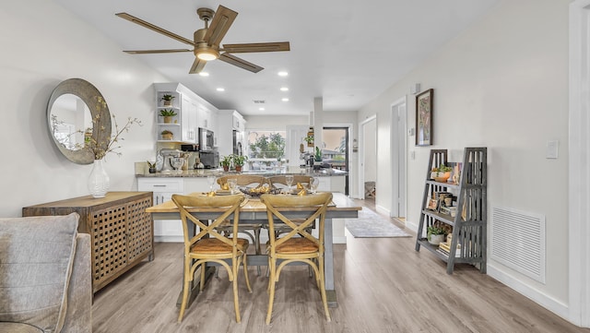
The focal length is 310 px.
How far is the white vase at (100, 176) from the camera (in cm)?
281.1
